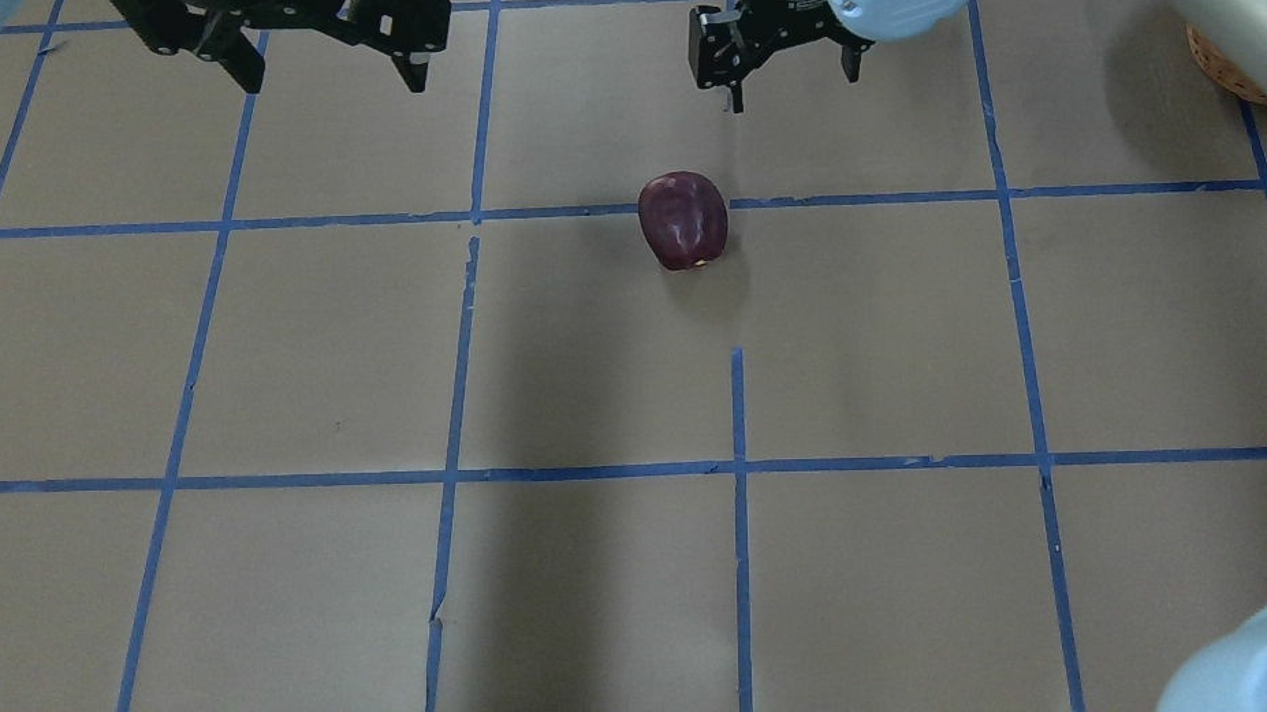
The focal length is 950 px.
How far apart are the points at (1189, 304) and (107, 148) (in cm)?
103.1
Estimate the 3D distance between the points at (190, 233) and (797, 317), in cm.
57.7
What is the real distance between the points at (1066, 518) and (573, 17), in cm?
65.6
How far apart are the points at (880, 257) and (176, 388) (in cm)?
63.2
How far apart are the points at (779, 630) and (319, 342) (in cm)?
46.8
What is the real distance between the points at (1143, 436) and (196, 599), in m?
0.776
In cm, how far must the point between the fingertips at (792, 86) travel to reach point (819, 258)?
18.9
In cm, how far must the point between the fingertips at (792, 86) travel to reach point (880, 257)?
20.4
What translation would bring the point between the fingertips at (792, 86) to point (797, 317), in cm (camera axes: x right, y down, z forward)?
1.3, 18.8, 10.1
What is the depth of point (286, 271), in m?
0.880
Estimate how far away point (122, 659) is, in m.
0.748
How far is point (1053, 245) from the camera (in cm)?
85.3
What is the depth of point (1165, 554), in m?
0.742
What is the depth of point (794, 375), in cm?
81.6
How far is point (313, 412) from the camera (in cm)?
82.6
